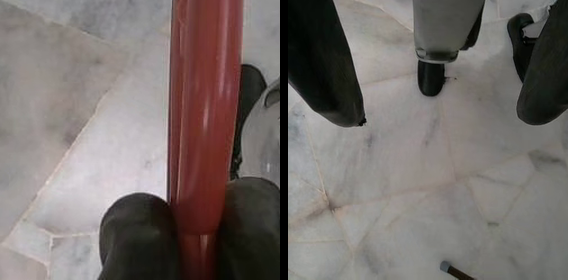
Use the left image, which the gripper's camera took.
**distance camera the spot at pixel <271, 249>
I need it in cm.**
approx. 6.8 centimeters

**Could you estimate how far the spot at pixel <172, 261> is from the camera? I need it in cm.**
approx. 6.9 centimeters

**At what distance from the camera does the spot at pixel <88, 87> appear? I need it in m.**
approx. 0.627 meters

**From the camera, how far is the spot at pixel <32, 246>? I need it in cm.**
approx. 66.4 centimeters

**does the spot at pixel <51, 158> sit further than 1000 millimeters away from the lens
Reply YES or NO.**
NO

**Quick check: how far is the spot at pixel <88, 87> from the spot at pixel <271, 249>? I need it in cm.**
approx. 57.3 centimeters

